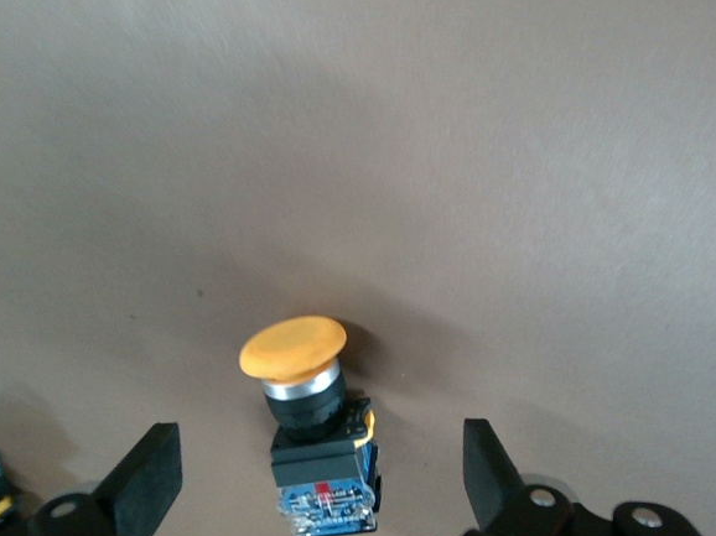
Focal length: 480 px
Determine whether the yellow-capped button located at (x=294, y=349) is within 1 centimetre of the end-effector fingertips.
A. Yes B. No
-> B
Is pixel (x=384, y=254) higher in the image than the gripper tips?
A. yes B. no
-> A
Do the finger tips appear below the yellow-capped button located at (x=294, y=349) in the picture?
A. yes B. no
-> A
